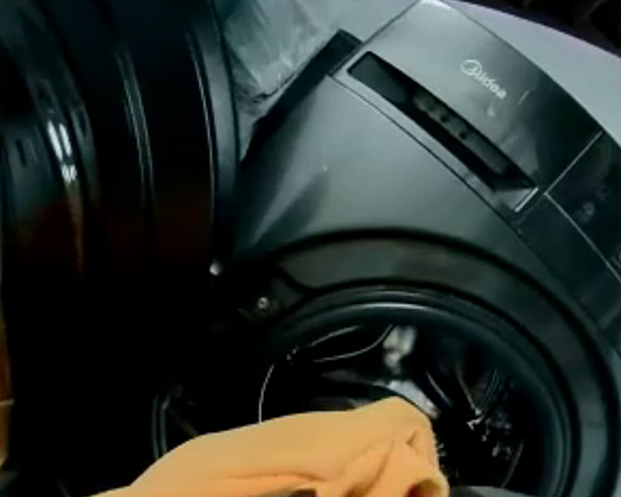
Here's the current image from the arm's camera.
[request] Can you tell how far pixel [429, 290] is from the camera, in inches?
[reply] 9.7
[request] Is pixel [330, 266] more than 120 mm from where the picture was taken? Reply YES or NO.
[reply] YES.
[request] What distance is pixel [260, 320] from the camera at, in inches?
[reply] 11.3
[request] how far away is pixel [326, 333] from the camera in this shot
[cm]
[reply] 27.4
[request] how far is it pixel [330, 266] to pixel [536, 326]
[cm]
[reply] 17.9
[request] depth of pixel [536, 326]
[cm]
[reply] 21.8
